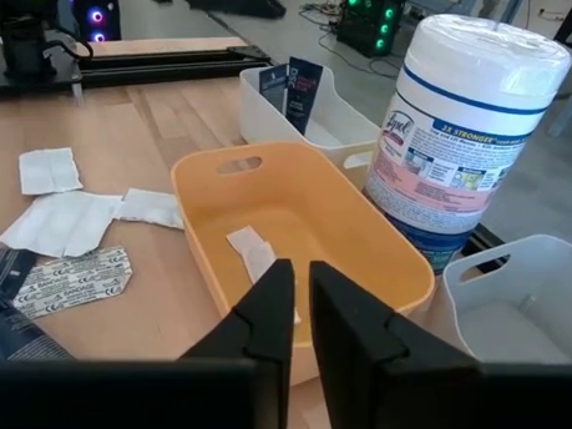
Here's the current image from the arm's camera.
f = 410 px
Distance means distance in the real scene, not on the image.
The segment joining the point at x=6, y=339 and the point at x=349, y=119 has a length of 433 millimetres.
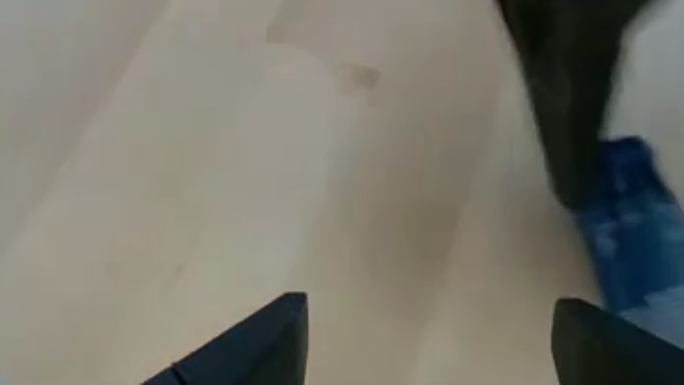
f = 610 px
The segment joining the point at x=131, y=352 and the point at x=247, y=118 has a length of 93 millimetres.
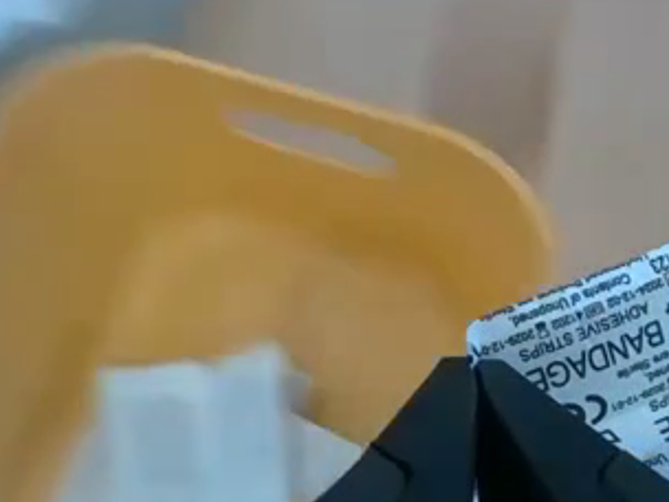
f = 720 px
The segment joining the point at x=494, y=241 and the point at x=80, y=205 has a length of 124 millimetres.
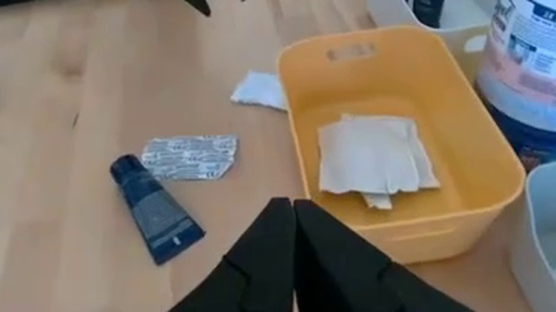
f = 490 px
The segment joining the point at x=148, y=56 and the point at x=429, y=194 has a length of 359 millimetres.
